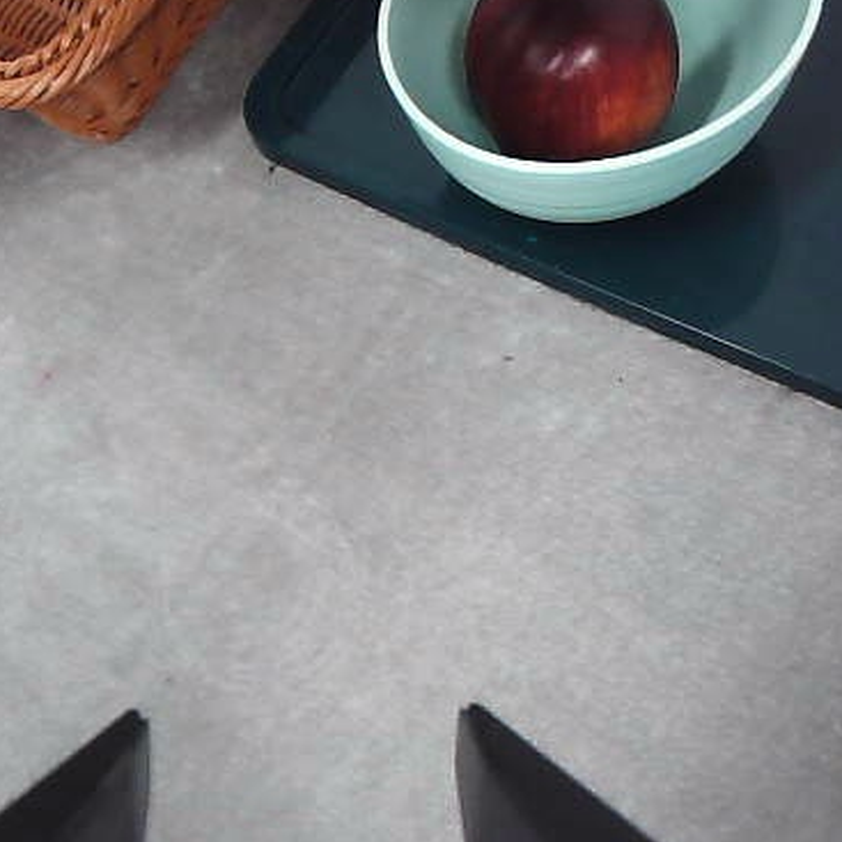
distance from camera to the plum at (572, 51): 28.5 centimetres
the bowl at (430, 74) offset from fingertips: right by 4.0 centimetres / up by 7.7 centimetres / forward by 24.1 centimetres
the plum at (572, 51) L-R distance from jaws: right by 7.5 centimetres
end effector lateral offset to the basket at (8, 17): left by 12.1 centimetres
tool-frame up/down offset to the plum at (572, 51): up by 8.2 centimetres
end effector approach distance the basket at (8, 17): 37.1 centimetres
